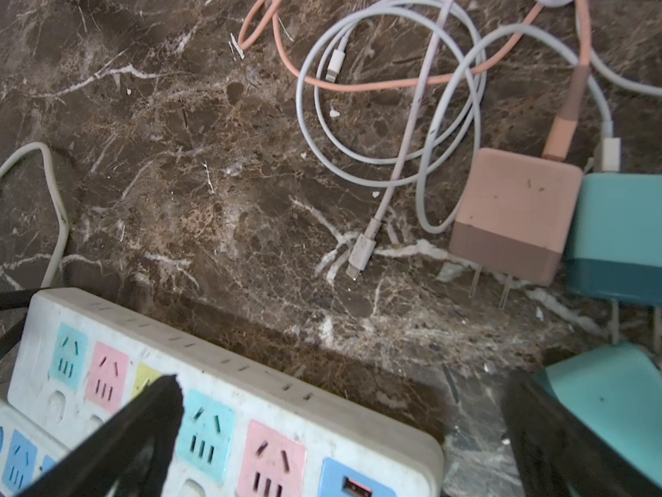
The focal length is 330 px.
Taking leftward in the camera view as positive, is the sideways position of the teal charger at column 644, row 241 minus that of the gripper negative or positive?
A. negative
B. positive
A

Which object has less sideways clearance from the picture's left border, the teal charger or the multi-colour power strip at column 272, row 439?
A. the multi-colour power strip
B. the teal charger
A

